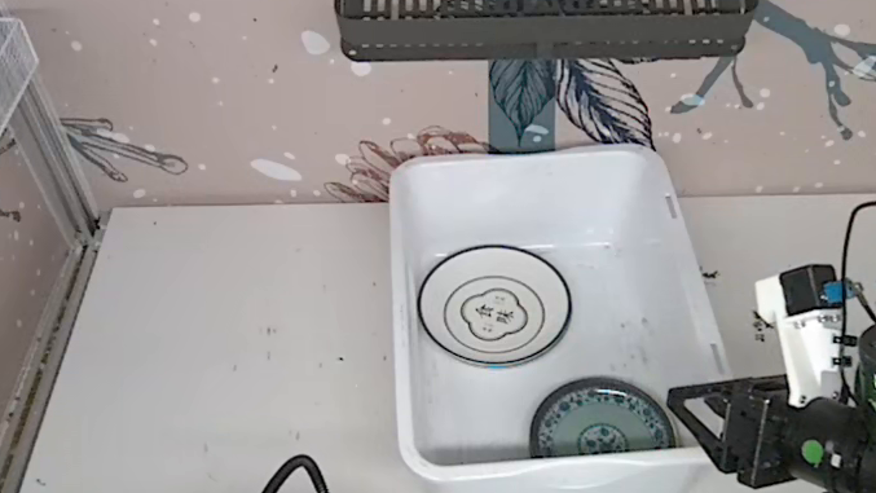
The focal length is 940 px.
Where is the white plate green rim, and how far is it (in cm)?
(483, 304), 111.1 cm
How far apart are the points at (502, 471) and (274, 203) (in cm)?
59.7
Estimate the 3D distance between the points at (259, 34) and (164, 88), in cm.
14.4
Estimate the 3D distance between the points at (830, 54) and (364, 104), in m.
0.556
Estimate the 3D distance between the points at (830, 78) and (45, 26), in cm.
92.1
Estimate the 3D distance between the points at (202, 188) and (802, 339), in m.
0.866
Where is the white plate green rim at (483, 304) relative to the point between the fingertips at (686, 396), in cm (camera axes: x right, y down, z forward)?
-15.4, -6.5, 39.9
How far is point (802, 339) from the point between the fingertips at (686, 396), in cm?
11.1
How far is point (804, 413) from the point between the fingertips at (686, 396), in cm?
11.2
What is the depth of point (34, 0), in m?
1.042
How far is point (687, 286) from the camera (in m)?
0.964
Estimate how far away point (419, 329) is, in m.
1.074
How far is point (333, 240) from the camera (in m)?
1.226
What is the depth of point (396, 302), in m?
0.956
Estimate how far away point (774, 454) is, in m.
0.621
